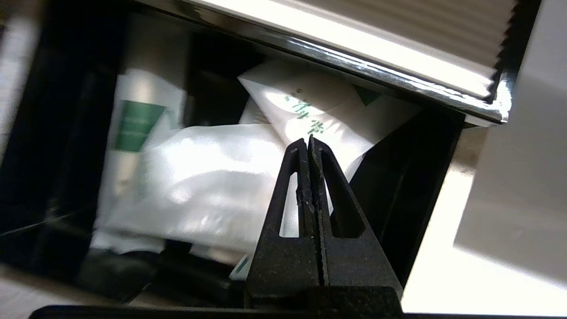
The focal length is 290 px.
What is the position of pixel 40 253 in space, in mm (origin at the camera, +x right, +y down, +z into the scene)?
(-130, 48, 153)

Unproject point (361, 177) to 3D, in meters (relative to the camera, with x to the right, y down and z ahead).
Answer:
(0.047, 0.008, 0.175)

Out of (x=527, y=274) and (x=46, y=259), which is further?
(x=527, y=274)

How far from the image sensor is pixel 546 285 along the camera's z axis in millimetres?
321

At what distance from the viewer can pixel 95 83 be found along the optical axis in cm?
17.1

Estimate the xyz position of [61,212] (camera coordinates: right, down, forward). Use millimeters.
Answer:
(-135, 29, 174)

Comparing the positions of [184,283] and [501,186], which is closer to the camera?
[184,283]

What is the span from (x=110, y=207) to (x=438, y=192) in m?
0.176

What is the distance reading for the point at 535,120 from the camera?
1.043ft

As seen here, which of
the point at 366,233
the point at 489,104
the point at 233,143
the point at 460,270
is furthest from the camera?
the point at 460,270

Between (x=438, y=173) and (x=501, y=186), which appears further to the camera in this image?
(x=501, y=186)

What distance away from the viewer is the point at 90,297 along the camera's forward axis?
5.24 inches

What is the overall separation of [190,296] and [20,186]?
0.106m

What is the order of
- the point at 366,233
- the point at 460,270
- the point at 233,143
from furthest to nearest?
1. the point at 460,270
2. the point at 233,143
3. the point at 366,233

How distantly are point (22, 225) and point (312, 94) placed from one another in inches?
6.87

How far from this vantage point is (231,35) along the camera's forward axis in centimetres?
12.7

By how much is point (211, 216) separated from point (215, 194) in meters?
0.012

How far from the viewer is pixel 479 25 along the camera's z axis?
0.128m

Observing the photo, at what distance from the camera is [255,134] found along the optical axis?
159 mm

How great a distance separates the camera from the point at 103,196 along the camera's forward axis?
164 mm

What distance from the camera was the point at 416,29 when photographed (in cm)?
12.5

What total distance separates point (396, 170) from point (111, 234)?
17.0 centimetres

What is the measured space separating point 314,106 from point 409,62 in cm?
4.9
